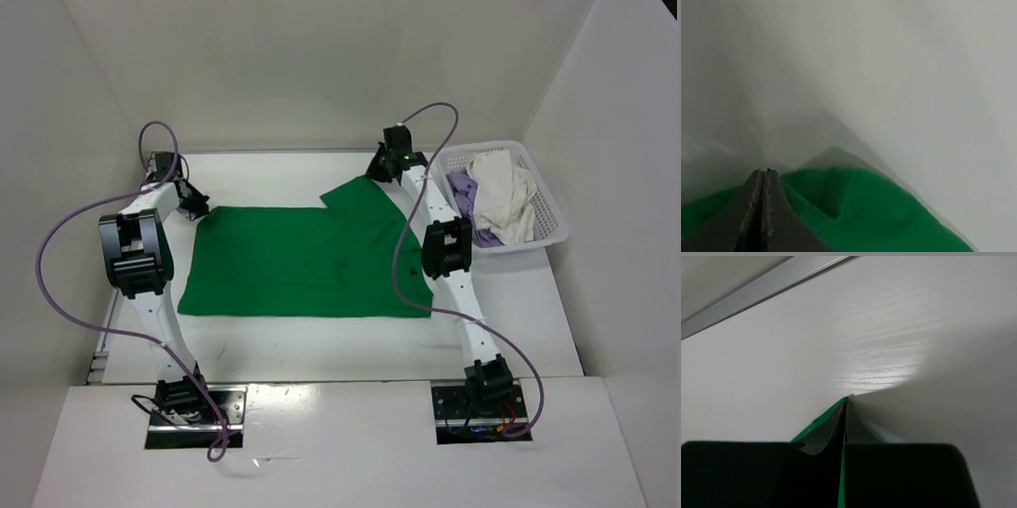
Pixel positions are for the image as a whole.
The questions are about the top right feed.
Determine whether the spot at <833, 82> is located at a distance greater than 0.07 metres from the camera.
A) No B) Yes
B) Yes
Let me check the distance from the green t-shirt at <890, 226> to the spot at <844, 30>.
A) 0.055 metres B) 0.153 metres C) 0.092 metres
C) 0.092 metres
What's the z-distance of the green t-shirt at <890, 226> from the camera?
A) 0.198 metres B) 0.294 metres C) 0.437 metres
A) 0.198 metres
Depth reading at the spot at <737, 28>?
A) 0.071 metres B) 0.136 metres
B) 0.136 metres
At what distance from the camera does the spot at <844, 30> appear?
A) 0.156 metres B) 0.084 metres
A) 0.156 metres
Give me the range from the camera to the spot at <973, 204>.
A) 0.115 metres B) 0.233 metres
B) 0.233 metres
